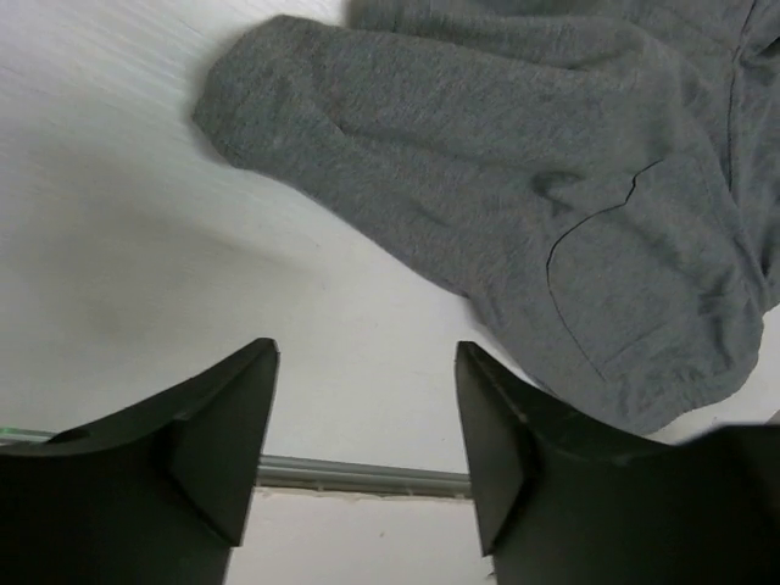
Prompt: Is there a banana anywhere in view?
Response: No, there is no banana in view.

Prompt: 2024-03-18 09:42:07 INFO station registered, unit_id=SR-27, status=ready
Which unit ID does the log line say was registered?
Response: The log line gives the unit ID as SR-27.

Prompt: What lateral correction lines the TCP up with the fabric seen at [512, 183]? Roughly is fine. Say it as you would aloud.
Response: Right eight centimetres

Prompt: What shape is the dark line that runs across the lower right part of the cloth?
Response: It is a curved, arc-like line with a small kink near its upper end.

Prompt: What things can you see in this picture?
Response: There is a crumpled grey piece of fabric on a pale surface, a thin metallic-looking strip, and two dark gripper fingers.

